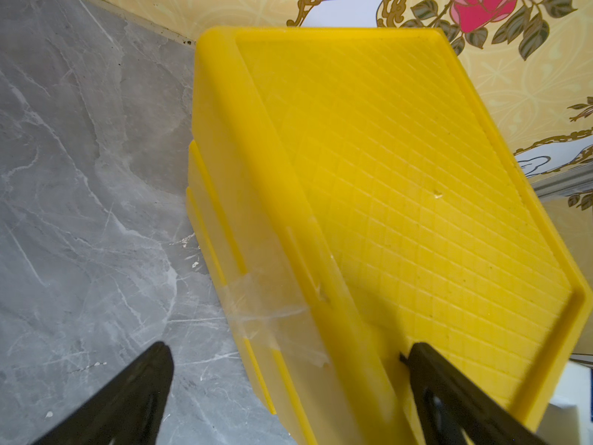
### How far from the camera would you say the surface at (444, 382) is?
76 millimetres

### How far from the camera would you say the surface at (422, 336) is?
109 millimetres

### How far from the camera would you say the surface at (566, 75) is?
404 millimetres

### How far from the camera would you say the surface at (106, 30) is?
307 millimetres

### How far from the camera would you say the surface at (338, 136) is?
117 millimetres

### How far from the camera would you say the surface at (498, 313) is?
133 millimetres

